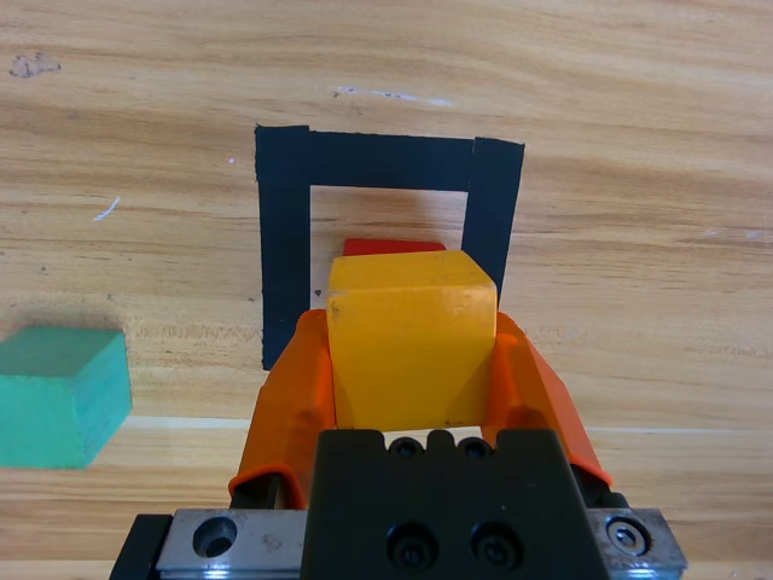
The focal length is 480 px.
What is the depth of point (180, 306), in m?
0.199
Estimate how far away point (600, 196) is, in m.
0.191
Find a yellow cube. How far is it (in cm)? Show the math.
Pixel: (412, 317)
Edges: (330, 345), (494, 336)
Span in pixels = √((494 − 330)² + (345 − 336)²) = 164 px
Actual span ≈ 4.0 cm
Depth = focal length × actual span ÷ span in pixels = 480 × 4.0 ÷ 164 = 11.7 cm
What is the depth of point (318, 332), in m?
0.125
